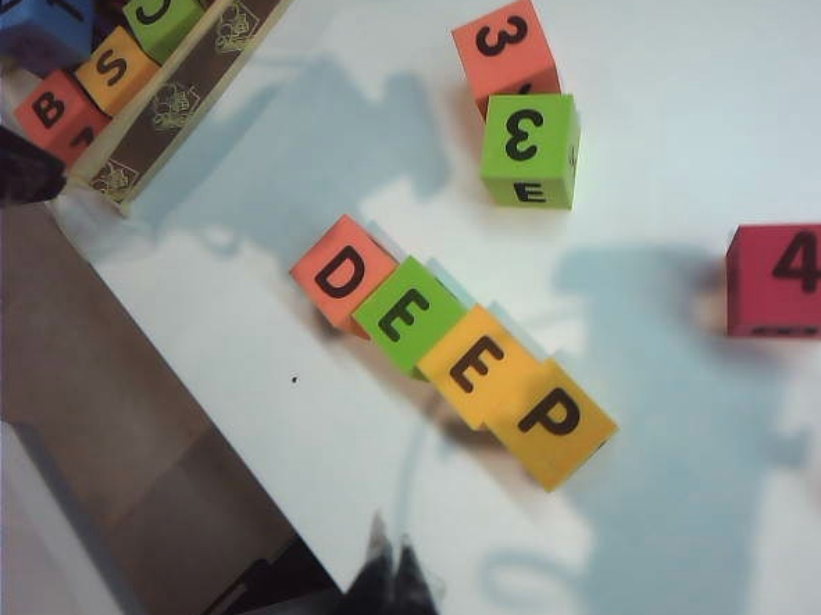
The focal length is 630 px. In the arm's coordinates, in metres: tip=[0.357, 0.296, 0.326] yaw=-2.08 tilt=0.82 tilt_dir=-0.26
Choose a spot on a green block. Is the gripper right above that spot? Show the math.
Green block: at (532, 129)
Where the gripper would land: (566, 492)
Error right in the picture ≈ -0.010 m
Error up in the picture ≈ 0.202 m
Picture right, in the arm's axes = (cos(yaw), sin(yaw)) = (cos(-2.08), sin(-2.08)) = (-0.487, -0.873)
Picture up, in the arm's axes = (-sin(yaw), cos(yaw)) = (0.873, -0.487)
Move = error right · picture right + error up · picture up = -0.010 · (-0.487, -0.873) + 0.202 · (0.873, -0.487) = (0.181, -0.090) m
Target = tip + move = (0.357, 0.296) + (0.181, -0.090) = (0.538, 0.206) m
Length of the move = √(0.181² + (-0.090)²) = 0.202 m
Lined up (within 0.02 m)? 0.202 ≥ 0.02, so no
